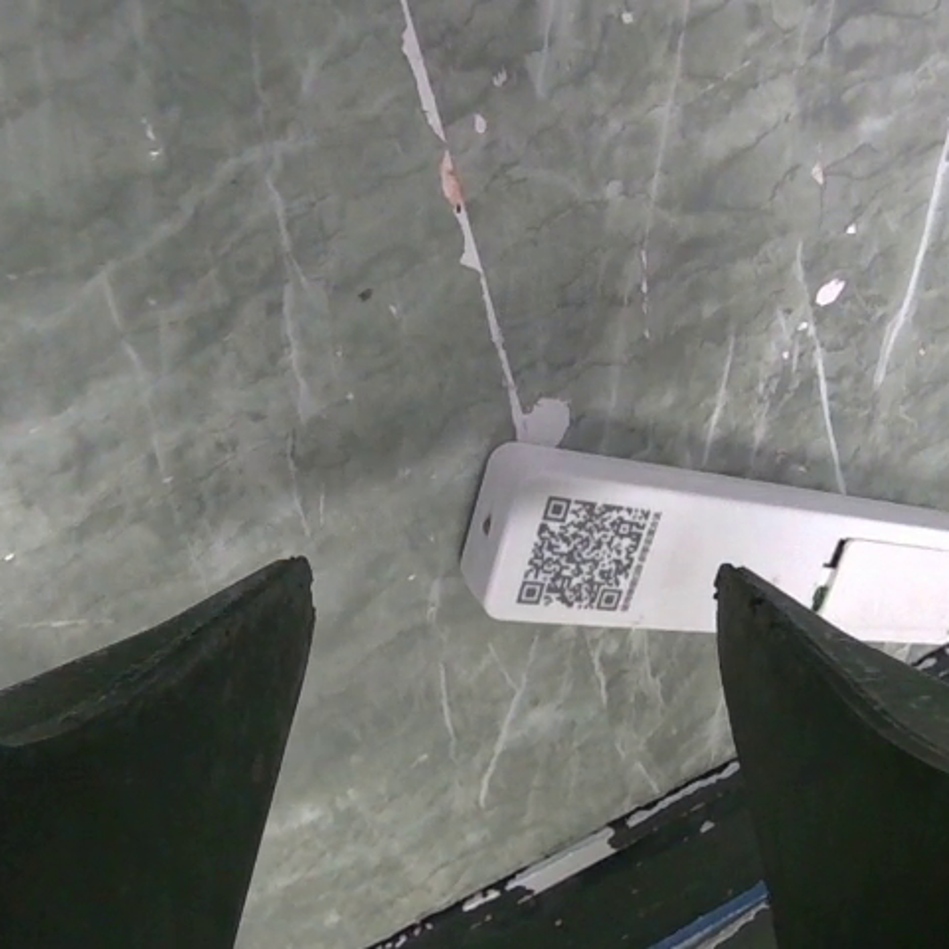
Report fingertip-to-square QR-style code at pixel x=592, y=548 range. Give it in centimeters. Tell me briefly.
About 4.0 cm.
